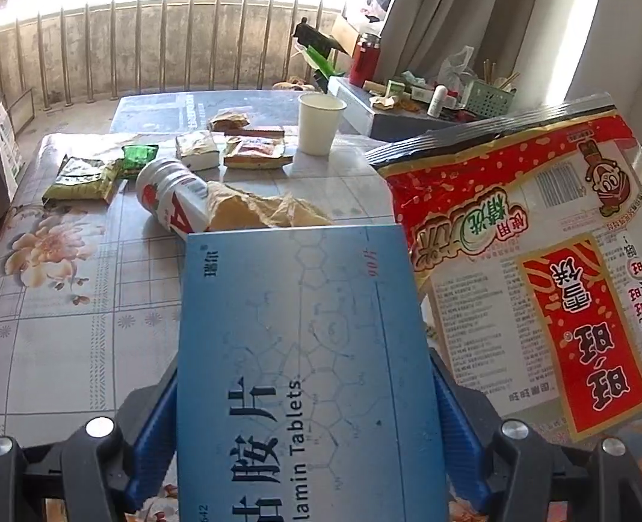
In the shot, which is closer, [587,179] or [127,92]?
[587,179]

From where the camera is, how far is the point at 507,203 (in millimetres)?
185

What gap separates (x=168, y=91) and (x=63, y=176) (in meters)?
1.84

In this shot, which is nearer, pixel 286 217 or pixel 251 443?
pixel 251 443

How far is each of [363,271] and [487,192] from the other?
0.403 ft

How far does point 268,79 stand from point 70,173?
1.94 m

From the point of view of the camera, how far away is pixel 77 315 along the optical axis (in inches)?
10.78

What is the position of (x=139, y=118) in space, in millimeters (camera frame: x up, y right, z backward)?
(307, -383, -679)

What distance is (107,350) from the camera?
10.20 inches

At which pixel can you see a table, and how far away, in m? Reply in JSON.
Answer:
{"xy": [61, 292], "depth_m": 0.286}

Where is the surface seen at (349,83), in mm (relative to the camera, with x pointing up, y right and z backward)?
(600, 103, -1148)

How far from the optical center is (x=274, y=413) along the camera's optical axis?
0.08m

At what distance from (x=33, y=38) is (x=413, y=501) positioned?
2.39 m

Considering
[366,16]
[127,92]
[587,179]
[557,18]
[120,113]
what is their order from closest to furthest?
1. [587,179]
2. [120,113]
3. [557,18]
4. [366,16]
5. [127,92]

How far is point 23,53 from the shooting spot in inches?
51.71

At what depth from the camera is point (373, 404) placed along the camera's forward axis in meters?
0.09

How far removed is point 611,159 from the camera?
165mm

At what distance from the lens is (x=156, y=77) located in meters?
1.80
